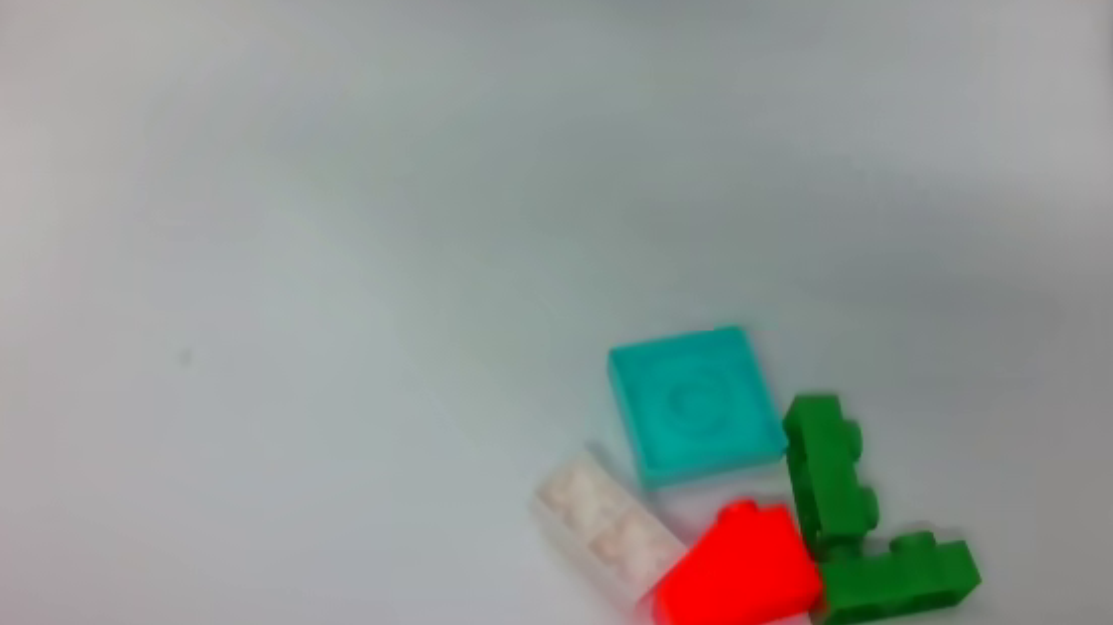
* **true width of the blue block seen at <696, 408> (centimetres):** 3
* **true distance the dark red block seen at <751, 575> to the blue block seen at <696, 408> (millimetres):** 39
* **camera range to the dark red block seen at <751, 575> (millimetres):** 241
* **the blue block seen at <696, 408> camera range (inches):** 10
